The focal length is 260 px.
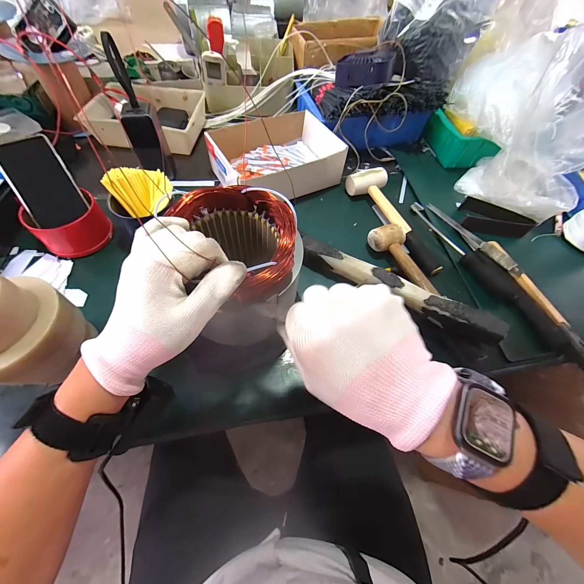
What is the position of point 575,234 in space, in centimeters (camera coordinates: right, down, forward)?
(56.7, -11.5, 51.4)

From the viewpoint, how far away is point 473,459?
15.2cm

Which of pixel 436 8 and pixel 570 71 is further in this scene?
pixel 436 8

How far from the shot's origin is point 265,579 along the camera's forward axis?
262 mm

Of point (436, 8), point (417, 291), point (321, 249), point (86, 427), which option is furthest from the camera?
point (436, 8)

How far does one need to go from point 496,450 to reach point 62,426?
0.29 metres

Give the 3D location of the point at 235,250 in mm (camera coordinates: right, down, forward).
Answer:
(-82, -60, 372)

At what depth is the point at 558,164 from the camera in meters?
0.51

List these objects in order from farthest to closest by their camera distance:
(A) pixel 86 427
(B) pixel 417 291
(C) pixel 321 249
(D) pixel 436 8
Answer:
(D) pixel 436 8, (C) pixel 321 249, (B) pixel 417 291, (A) pixel 86 427

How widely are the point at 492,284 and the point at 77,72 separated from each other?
0.97m

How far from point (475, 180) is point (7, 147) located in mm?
873

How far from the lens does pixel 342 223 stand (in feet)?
1.73

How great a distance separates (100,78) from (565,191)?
1042 millimetres

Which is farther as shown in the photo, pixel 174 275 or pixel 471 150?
pixel 471 150

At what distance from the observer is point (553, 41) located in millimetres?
426

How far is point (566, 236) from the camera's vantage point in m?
0.52

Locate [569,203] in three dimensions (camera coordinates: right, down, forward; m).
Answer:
(0.544, -0.175, 0.505)

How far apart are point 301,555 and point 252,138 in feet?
2.43

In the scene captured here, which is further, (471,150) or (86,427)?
(471,150)

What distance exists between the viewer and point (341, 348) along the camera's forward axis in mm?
167

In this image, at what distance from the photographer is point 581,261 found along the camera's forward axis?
53.3cm

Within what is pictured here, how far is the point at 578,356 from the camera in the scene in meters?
0.39

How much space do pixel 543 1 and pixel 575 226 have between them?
61.2cm
